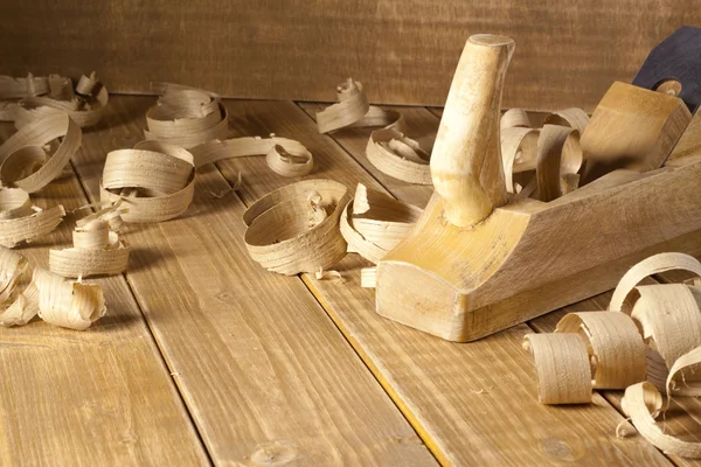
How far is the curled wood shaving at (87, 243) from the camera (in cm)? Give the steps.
Edges: (48, 251), (130, 251)
Actual size ~ 5.3 cm
Apparent size = 130 - 48 = 82 px
Focal length ~ 1950 px
Distance from the camera = focal length * actual size / apparent size = 1950 * 5.3 / 82 = 126.0 cm
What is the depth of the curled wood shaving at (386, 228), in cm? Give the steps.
Edges: (343, 209), (404, 237)
Actual size ~ 4.5 cm
Apparent size = sqrt((404 - 343)**2 + (237 - 209)**2) = 67 px
Distance from the camera = focal length * actual size / apparent size = 1950 * 4.5 / 67 = 131.0 cm
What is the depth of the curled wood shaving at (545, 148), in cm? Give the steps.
Edges: (552, 111), (552, 200)
Actual size ~ 5.8 cm
Apparent size = 200 - 111 = 89 px
Distance from the camera = focal length * actual size / apparent size = 1950 * 5.8 / 89 = 127.1 cm
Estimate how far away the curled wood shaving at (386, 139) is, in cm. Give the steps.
Edges: (330, 105), (430, 184)
Actual size ~ 10.1 cm
Apparent size = sqrt((430 - 330)**2 + (184 - 105)**2) = 127 px
Distance from the camera = focal length * actual size / apparent size = 1950 * 10.1 / 127 = 155.1 cm
